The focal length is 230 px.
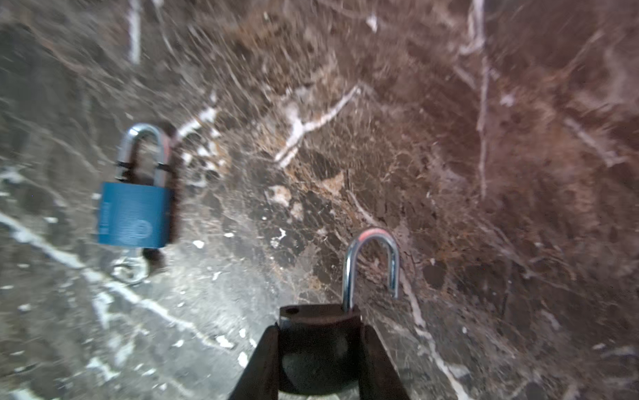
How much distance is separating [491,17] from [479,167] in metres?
0.094

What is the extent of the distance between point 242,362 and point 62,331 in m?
0.116

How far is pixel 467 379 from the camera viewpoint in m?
0.149

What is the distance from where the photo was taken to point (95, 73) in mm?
150

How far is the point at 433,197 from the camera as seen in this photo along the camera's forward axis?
0.154m

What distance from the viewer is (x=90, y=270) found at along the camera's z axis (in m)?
0.145

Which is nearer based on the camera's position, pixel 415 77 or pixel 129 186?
pixel 129 186

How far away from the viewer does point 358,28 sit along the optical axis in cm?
15.6

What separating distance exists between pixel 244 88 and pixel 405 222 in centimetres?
13.3

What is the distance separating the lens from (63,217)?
0.146 m

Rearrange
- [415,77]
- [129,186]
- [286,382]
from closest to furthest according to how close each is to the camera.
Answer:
[286,382]
[129,186]
[415,77]

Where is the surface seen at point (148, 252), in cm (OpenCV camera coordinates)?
(-11.0, 3.1, 14.7)

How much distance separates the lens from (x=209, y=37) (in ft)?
0.503

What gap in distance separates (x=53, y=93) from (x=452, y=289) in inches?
11.18

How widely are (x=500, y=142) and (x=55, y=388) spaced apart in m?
0.322

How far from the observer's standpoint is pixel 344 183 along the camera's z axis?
0.152 metres

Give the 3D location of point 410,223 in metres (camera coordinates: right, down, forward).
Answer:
(0.059, 0.015, 0.152)

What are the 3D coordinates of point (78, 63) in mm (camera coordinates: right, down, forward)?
(-156, -82, 150)

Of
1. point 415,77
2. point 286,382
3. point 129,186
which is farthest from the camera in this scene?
point 415,77

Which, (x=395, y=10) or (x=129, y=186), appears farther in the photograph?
(x=395, y=10)

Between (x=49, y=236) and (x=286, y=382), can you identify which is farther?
(x=49, y=236)

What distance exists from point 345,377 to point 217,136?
142 mm

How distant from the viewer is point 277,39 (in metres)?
0.154
